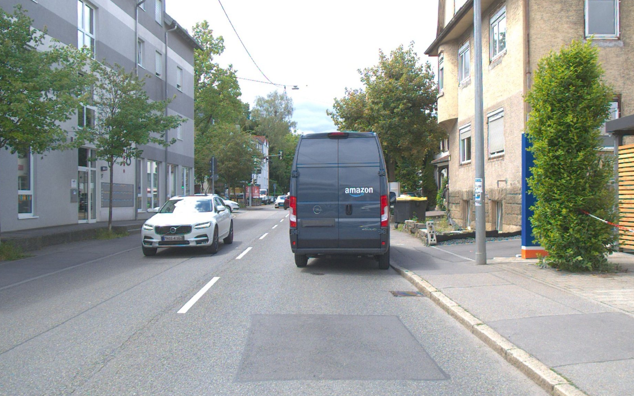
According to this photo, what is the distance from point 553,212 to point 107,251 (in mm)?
12006

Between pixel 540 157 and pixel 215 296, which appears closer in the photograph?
pixel 215 296

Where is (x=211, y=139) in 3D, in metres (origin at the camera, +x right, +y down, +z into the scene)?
(-11.23, -5.91, 59.48)

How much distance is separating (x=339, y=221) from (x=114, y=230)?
43.3 feet

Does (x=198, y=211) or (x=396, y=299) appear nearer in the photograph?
(x=396, y=299)

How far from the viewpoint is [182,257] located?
14467 mm

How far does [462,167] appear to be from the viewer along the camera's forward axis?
23.2 metres

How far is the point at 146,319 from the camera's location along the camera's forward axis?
6914 mm

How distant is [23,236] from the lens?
55.7 ft

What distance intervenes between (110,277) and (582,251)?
28.5ft

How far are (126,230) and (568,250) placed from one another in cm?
1647

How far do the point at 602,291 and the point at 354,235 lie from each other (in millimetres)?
4577

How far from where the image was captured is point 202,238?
1439 centimetres

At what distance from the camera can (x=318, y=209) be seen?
1101 cm

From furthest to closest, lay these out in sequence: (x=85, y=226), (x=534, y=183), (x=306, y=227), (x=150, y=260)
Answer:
1. (x=85, y=226)
2. (x=150, y=260)
3. (x=306, y=227)
4. (x=534, y=183)

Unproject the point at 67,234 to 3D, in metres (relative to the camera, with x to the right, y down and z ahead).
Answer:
(-8.01, 1.12, 17.99)

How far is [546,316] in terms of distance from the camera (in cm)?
634

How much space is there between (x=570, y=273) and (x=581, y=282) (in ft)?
2.80

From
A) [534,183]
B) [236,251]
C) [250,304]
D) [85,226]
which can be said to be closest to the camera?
[250,304]

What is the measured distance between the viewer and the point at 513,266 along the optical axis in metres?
10.3

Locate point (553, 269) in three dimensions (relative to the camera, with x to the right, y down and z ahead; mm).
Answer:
(4139, 1191, 9730)

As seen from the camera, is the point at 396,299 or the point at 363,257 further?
the point at 363,257

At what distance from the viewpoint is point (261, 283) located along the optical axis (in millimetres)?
9673
